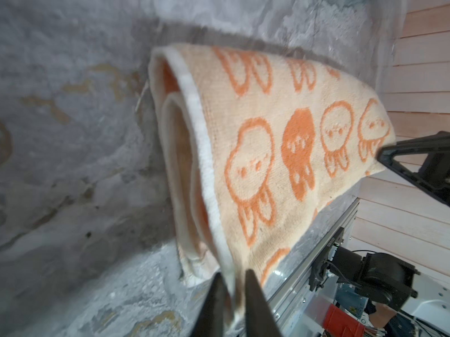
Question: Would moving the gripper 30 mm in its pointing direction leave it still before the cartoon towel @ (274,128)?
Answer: Yep.

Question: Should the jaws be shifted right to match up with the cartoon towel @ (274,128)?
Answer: Yep.

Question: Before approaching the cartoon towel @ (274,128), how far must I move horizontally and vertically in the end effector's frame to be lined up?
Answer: Right: 26 mm, up: 58 mm.

